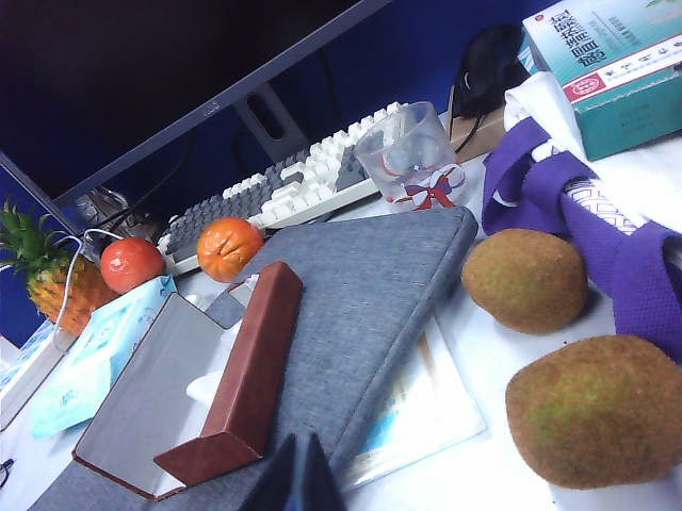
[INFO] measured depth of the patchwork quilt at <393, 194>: not found
[INFO] deeper of the spot at <441, 71> and the spot at <550, 45>: the spot at <441, 71>
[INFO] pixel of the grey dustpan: not in frame
[INFO] case (x, y): <247, 373>
